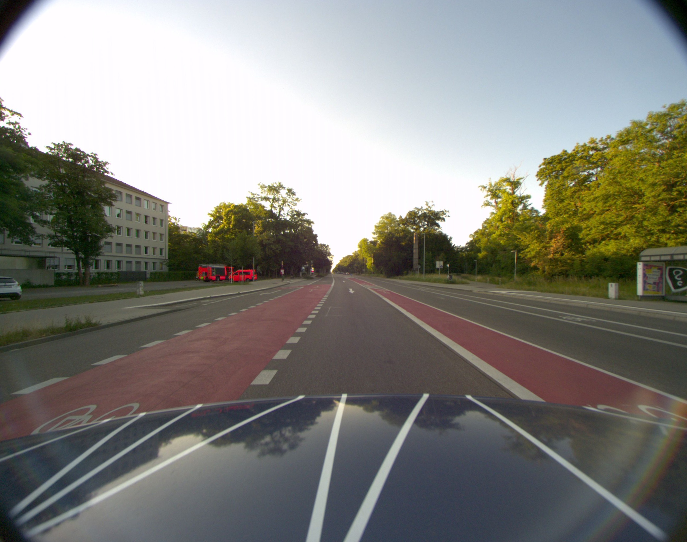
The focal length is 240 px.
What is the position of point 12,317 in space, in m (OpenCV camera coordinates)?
(-12.31, 1.62, 8.92)

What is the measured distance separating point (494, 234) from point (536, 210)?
13113mm

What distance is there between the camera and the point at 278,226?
52.9 m

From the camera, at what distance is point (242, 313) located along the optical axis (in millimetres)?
10493

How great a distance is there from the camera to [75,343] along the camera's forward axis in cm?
640

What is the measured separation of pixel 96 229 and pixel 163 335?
31042 mm

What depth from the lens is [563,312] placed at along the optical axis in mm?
10526

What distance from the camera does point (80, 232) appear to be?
27.1 metres

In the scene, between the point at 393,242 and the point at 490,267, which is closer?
the point at 490,267

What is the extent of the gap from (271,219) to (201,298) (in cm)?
4125

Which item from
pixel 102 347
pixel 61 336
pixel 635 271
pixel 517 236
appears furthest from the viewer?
pixel 517 236

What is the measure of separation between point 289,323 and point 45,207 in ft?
93.2

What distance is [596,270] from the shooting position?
74.2 feet

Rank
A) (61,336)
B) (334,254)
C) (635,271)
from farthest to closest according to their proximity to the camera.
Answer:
1. (334,254)
2. (635,271)
3. (61,336)

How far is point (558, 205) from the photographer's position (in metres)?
36.3

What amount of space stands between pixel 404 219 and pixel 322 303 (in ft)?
190

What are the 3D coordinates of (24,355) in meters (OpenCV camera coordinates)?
(-7.32, 1.86, 5.52)

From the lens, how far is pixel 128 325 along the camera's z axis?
841cm

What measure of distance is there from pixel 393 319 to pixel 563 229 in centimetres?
2979

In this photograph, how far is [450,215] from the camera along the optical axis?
70.8 meters

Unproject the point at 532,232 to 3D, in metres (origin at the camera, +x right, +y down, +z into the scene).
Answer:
(22.35, -4.91, 28.71)

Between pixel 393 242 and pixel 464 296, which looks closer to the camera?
pixel 464 296

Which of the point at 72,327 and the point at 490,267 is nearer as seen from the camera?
the point at 72,327
